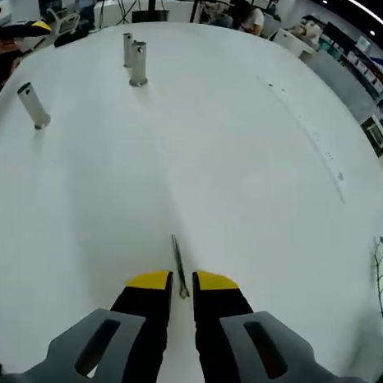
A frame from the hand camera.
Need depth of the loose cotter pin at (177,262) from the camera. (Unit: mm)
127
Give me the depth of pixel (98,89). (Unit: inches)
7.4
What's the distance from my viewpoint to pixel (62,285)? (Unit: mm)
97
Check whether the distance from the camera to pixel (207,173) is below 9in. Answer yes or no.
Yes.
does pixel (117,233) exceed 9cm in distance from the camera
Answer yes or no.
Yes.
